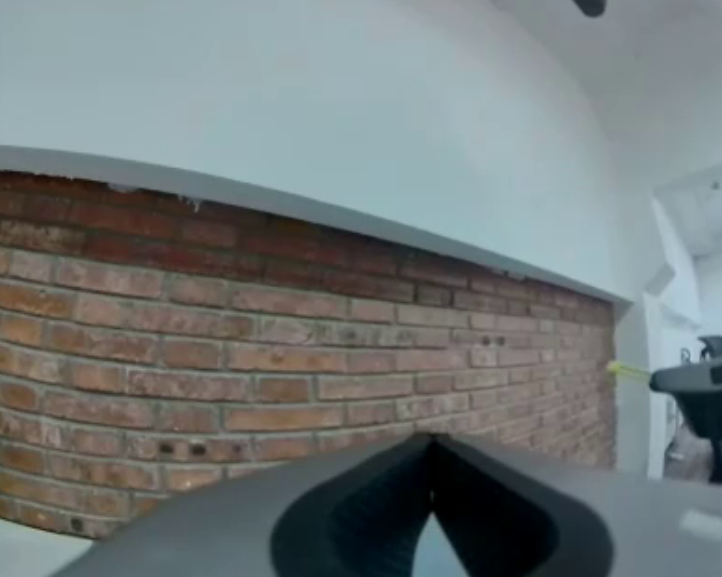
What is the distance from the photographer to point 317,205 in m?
0.504

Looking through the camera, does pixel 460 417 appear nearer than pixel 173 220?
No

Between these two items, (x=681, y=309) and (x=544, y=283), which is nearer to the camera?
(x=544, y=283)

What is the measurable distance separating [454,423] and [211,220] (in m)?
0.724

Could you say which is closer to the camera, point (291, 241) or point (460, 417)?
point (291, 241)

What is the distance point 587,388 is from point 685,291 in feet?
9.325

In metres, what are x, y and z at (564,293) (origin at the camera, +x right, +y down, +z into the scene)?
(0.838, 0.013, 0.977)

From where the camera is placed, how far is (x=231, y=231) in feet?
1.799

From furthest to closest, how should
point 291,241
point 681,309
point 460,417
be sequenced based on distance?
1. point 681,309
2. point 460,417
3. point 291,241

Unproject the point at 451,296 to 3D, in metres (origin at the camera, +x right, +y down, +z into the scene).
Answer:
(0.239, 0.021, 0.726)

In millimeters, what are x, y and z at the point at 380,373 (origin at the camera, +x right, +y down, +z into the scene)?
(39, 187, 610)

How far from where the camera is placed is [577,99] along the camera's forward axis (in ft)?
4.118

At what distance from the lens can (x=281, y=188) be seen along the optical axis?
1.517 feet

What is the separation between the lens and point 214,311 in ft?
1.684

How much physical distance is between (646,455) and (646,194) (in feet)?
4.919

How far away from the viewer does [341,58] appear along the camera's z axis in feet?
1.845

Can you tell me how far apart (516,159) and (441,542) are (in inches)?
41.01

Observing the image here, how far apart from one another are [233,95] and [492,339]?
85.0cm

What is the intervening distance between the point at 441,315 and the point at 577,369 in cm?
78.0

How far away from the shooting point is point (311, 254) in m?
0.602

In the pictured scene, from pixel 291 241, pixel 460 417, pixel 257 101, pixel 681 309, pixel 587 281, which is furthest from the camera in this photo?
pixel 681 309

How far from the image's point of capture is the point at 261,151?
45.9 centimetres

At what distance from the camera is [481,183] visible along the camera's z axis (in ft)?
2.176
